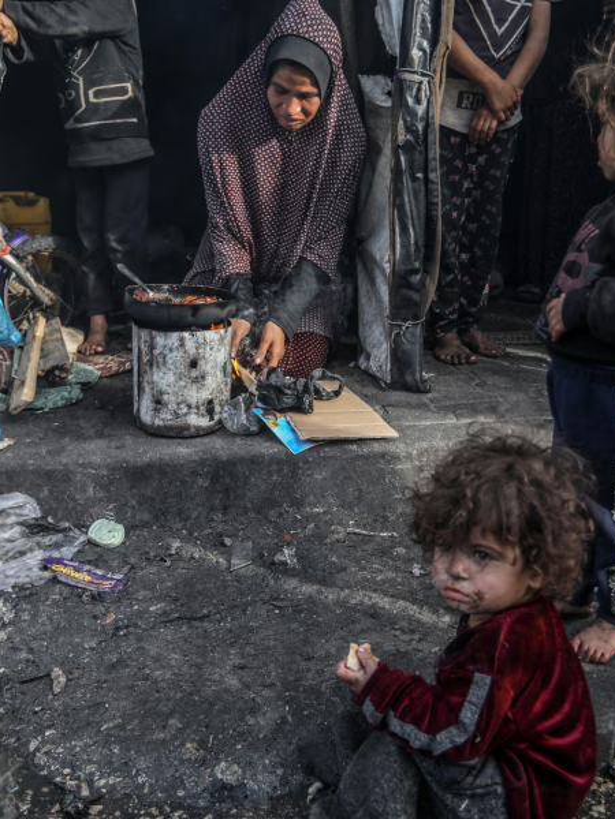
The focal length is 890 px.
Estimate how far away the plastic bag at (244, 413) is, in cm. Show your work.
Edges: (243, 392), (243, 435)
Actual size ~ 17.3 cm
Apparent size = 435 - 392 = 43 px
Distance = focal length * actual size / apparent size = 890 * 17.3 / 43 = 358.1 cm
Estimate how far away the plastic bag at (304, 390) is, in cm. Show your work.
Edges: (255, 387), (343, 388)
Actual size ~ 36.4 cm
Apparent size = sqrt((343 - 255)**2 + (388 - 387)**2) = 88 px
Distance = focal length * actual size / apparent size = 890 * 36.4 / 88 = 368.1 cm
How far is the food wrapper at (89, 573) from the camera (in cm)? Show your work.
Edges: (43, 564), (123, 586)
Actual size ~ 28.1 cm
Apparent size = sqrt((123 - 43)**2 + (586 - 564)**2) = 83 px
Distance = focal length * actual size / apparent size = 890 * 28.1 / 83 = 301.3 cm
